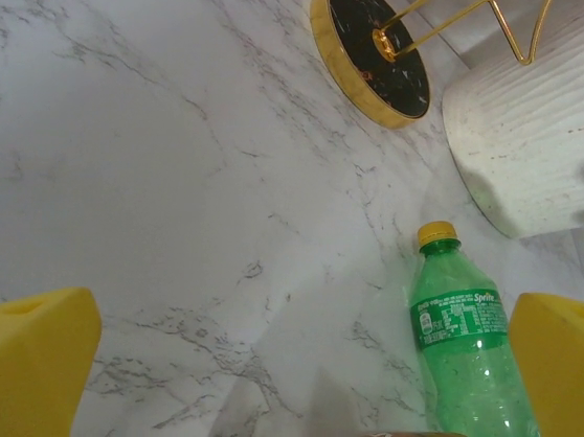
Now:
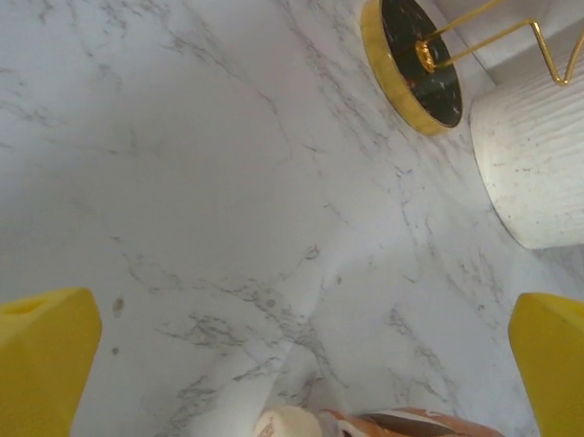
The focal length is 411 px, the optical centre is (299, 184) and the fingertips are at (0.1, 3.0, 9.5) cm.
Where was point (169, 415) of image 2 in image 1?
out of view
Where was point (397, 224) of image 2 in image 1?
[358, 227]
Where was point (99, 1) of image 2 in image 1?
out of view
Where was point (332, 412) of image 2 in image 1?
out of view
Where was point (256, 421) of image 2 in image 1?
out of view
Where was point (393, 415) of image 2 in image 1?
out of view
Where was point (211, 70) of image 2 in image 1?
[123, 77]
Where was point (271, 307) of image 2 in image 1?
[202, 338]
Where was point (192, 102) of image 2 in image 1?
[96, 115]
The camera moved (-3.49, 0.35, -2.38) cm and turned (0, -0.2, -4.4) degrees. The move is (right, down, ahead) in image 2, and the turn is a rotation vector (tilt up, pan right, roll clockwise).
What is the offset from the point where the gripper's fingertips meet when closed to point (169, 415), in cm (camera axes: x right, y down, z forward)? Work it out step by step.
Same point in image 1: out of view, so can't triangulate
Depth by eye ≈ 16.1 cm
Right of the camera ≈ -5.2 cm
Down from the camera ≈ 9.2 cm
Offset = (right, down, depth) - fingertips = (-5.2, 9.2, 16.1) - (0.1, 3.0, 9.5) = (-5.3, 6.2, 6.6) cm
Would closing now pinch that exact spot? no
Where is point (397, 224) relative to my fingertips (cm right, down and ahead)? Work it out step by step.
Same point in image 1: (358, 227)
Lens distortion: small
Without the rotation = (358, 227) rotated by (0, 0.2, 4.4) degrees = (356, 231)
Shift in x = 356 - 397 = -41 px
Pixels from centre = 356 - 299 = 57 px
Depth = (focal length · move right - pixels from centre · move ahead) / shift = (411 · (-3.49) - 57 · (-2.38)) / (-41) = (-1434.39 - (-135.66)) / (-41) = -1298.73 / (-41) = 31.7 cm
Right of the camera = (x - centre x) · depth / focal length = (397 - 299) · 31.7 / 411 = 7.6 cm
Down from the camera = (y - centre y) · depth / focal length = (224 - 184) · 31.7 / 411 = 3.1 cm
Offset = (right, down, depth) - fingertips = (7.6, 3.1, 31.7) - (0.1, 3.0, 9.5) = (7.5, 0.1, 22.2) cm
Would closing now pinch that exact spot? no
